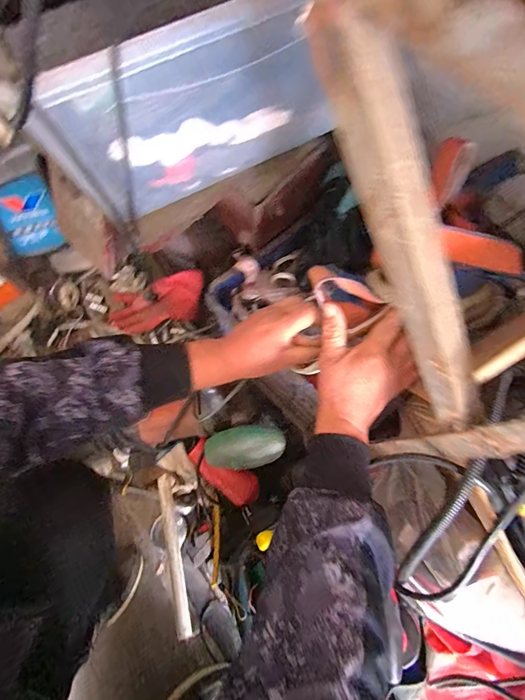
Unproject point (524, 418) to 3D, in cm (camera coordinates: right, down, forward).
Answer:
(17.2, 4.5, 23.5)

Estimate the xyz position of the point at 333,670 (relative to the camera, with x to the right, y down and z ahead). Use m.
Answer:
(0.050, 0.228, 0.254)

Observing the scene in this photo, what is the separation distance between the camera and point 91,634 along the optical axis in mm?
582

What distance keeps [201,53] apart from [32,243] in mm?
743

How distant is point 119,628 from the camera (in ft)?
2.27

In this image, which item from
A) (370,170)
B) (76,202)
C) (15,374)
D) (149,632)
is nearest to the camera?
(370,170)

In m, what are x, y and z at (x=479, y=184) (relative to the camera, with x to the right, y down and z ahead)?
(0.343, -0.261, 0.564)

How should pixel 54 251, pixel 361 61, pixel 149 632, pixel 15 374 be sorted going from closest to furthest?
pixel 361 61, pixel 15 374, pixel 149 632, pixel 54 251

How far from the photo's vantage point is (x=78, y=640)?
562 millimetres

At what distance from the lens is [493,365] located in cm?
36.3

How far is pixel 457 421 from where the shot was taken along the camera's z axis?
30.5cm

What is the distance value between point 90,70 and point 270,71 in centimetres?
17.1

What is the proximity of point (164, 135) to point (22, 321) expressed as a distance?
723mm

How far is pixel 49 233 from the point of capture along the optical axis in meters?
0.86

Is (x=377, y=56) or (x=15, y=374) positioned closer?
(x=377, y=56)

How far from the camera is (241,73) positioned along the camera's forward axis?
338 millimetres

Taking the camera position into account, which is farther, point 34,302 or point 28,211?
point 34,302

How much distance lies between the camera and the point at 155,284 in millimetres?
820

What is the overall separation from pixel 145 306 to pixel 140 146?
1.673 ft

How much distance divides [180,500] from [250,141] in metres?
0.68

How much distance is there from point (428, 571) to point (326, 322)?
325 millimetres

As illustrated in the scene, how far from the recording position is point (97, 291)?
907mm

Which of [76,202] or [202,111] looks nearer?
[202,111]
